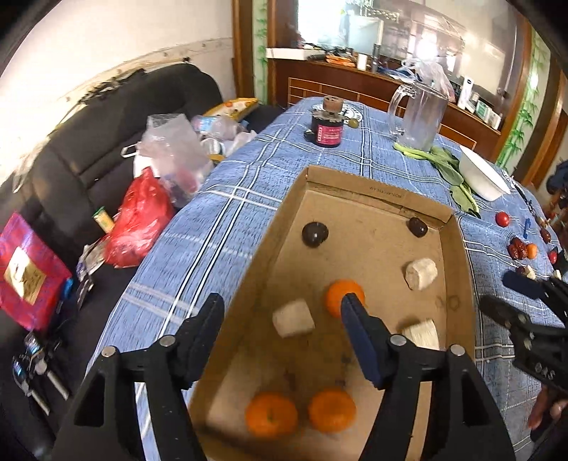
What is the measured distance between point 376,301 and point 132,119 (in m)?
1.03

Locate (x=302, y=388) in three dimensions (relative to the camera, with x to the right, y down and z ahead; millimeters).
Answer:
(15, 115, 138)

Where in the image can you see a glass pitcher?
(421, 121)

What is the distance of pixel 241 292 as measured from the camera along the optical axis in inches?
6.20

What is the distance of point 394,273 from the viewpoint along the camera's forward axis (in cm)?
20.2

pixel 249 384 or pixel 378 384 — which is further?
pixel 249 384

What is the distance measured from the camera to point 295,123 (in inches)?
15.39

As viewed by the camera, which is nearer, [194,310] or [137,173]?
[194,310]

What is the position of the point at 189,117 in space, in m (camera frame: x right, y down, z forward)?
(-0.459, -0.595, 0.883)

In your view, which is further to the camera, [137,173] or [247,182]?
[137,173]

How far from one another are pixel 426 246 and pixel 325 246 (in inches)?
5.15

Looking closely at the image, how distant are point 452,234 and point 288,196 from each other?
8.06 inches

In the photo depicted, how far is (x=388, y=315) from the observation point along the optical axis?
17.4 centimetres

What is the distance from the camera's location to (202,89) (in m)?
0.89

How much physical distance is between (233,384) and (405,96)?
103.7 centimetres

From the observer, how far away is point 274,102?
1.08 metres

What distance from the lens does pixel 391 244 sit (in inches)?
8.84

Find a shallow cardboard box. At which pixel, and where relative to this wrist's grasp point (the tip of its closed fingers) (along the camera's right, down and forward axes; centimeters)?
(376, 193), offset (11.4, -9.0, 11.4)

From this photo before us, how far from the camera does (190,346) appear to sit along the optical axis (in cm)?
7.0

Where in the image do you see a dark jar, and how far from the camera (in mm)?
(327, 131), 329 mm
